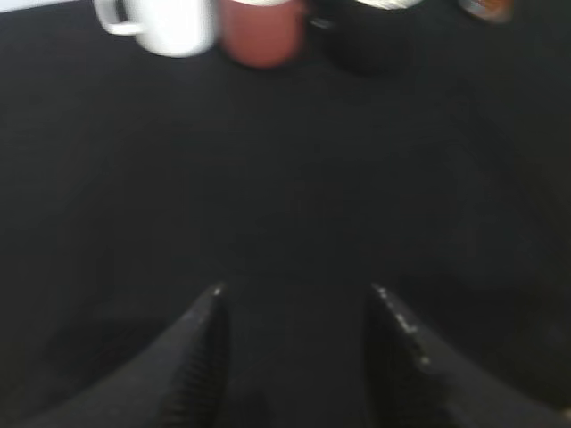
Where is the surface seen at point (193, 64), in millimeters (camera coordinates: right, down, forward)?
(-102, -149, 488)

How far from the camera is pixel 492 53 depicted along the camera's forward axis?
484 millimetres

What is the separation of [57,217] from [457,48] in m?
0.441

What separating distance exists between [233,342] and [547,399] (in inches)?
8.41

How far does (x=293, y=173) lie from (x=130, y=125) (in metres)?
0.173

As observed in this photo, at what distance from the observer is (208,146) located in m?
0.420

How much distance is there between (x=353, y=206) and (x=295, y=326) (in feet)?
0.380

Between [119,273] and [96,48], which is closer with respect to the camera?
[119,273]

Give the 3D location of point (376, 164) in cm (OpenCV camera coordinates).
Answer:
(8.4, -3.2, 40.3)

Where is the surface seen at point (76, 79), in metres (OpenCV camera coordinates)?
(-0.225, -0.129, 0.477)

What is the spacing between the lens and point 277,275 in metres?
0.343

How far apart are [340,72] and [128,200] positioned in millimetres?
256

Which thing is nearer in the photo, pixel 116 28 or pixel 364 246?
pixel 364 246

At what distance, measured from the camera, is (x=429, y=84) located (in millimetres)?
460

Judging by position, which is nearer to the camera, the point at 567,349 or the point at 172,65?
the point at 567,349

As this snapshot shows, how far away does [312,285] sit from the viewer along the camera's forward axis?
33.8 centimetres

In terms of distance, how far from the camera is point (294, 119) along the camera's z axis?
1.432 ft

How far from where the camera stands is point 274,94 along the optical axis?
0.458m

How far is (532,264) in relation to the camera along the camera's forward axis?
1.136ft

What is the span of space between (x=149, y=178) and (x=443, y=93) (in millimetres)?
304

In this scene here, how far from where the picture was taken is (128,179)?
400 millimetres
